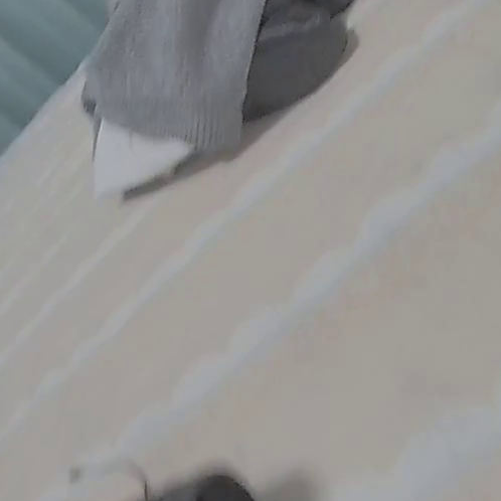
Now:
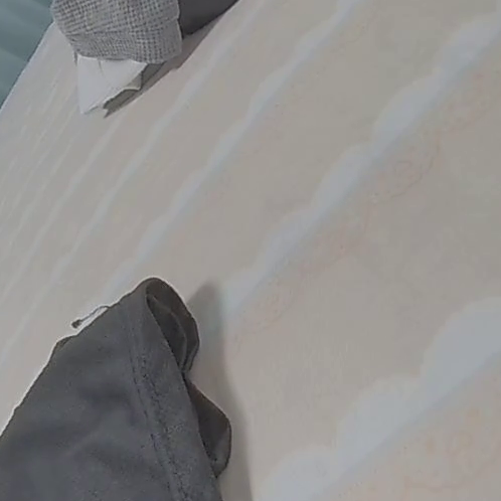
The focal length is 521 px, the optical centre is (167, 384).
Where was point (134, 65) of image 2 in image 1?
[177, 147]
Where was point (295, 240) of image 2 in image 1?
[467, 455]
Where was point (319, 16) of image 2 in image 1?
[457, 129]
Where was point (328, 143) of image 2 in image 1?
out of view
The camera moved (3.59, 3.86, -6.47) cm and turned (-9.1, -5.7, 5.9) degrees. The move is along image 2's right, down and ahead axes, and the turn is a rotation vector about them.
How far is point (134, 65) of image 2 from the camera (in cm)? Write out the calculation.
Same point in image 1: (177, 147)
Lens distortion: too large to triangulate
Estimated depth ≈ 30.0 cm
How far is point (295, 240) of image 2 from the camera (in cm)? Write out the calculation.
Same point in image 1: (467, 455)
Lens distortion: too large to triangulate
Estimated depth ≈ 16.4 cm
